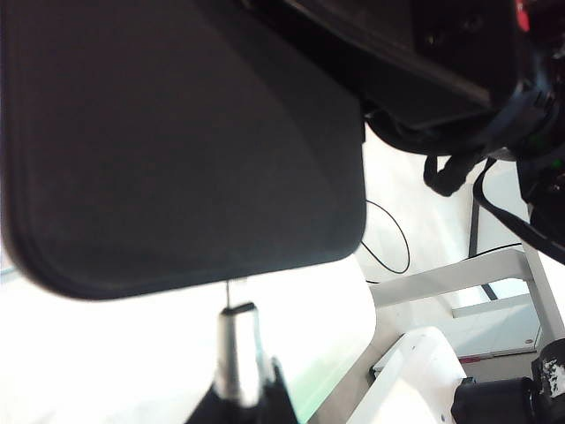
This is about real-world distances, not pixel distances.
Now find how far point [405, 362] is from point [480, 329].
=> 1.345m.
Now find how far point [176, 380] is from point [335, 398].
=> 1.142m.
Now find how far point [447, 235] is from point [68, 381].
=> 2.606m.
